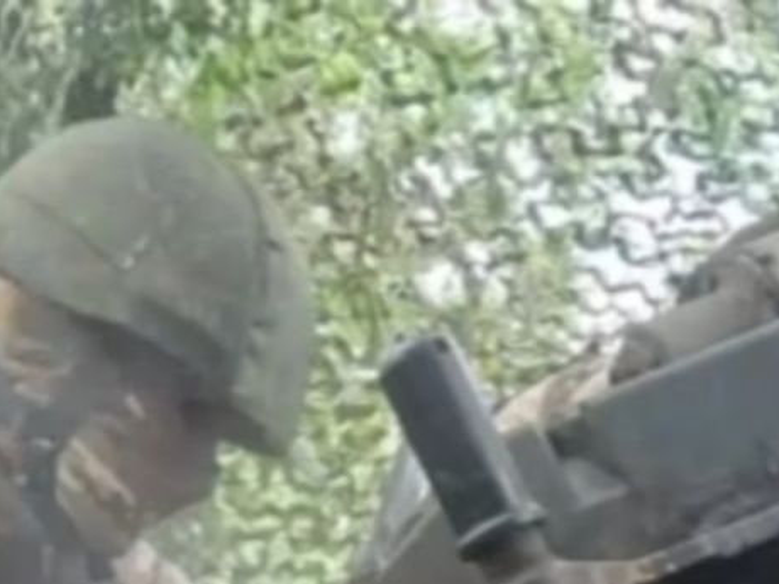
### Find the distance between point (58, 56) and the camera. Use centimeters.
289.4

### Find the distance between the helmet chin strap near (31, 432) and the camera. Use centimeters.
268.5

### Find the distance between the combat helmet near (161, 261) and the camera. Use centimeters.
267.6

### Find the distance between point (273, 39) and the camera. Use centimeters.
302.5

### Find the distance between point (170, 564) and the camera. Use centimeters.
307.1

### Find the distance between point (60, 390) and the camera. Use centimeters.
268.2

